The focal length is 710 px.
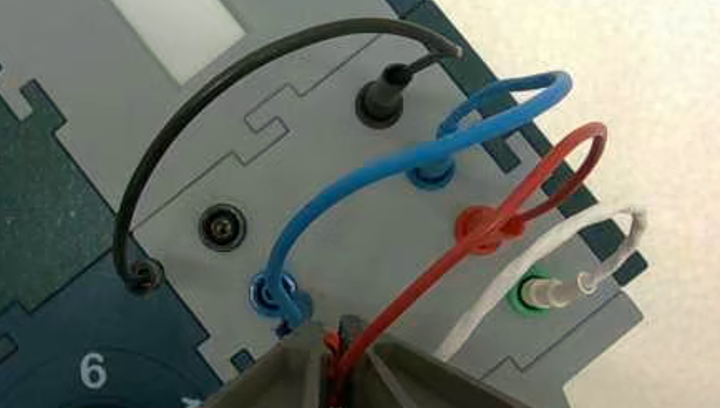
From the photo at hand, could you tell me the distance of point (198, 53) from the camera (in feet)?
0.662

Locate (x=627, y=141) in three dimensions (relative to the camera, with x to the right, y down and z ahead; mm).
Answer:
(107, -25, 298)

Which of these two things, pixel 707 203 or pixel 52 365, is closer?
pixel 52 365

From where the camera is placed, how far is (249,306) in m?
0.197

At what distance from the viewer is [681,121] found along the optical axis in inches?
11.84

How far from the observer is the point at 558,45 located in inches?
11.78

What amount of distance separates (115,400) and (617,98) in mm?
226

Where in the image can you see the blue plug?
(266, 299)

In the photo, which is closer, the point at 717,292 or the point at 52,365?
the point at 52,365

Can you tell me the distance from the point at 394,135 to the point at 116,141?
79 millimetres

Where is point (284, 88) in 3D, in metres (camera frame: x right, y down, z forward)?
(-0.022, -0.033, 0.202)

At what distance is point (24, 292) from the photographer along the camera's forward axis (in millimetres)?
192

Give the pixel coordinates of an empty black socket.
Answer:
(223, 228)

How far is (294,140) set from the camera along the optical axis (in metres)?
0.201

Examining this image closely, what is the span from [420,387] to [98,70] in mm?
144

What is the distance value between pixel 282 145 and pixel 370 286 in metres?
0.047

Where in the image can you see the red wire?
[423, 287]

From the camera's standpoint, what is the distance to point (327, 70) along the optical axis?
20.3 centimetres

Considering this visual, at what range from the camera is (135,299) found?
194 millimetres

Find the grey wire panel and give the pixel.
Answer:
(324,179)
